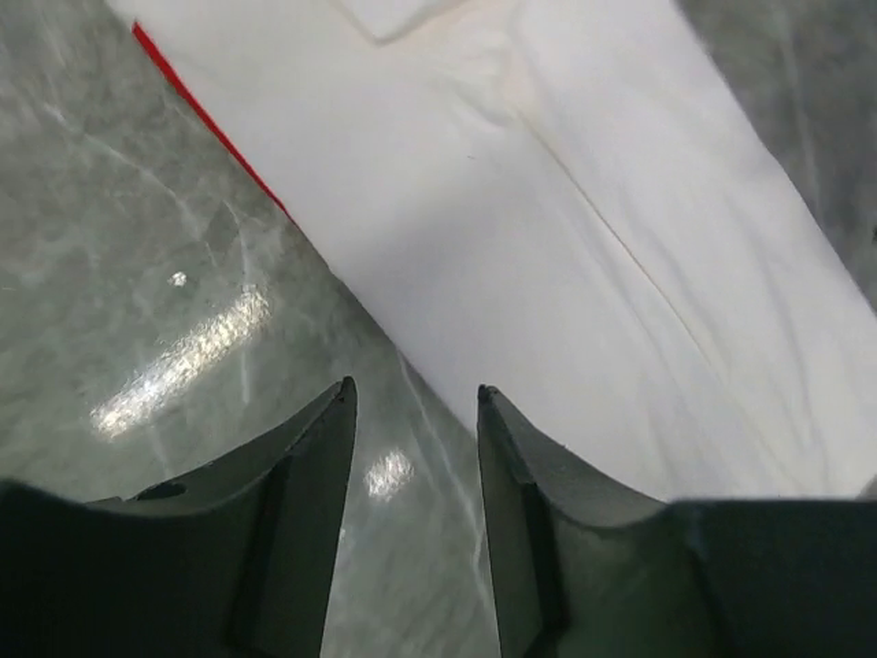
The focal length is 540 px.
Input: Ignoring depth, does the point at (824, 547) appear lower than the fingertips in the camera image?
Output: yes
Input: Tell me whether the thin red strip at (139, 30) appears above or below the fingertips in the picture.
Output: above
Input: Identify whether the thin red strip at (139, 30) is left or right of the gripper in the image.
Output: left
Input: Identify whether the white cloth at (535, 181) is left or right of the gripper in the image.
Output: right
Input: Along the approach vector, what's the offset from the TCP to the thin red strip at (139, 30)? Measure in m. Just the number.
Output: 0.177
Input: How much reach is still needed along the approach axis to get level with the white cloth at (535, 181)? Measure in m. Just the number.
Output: 0.169
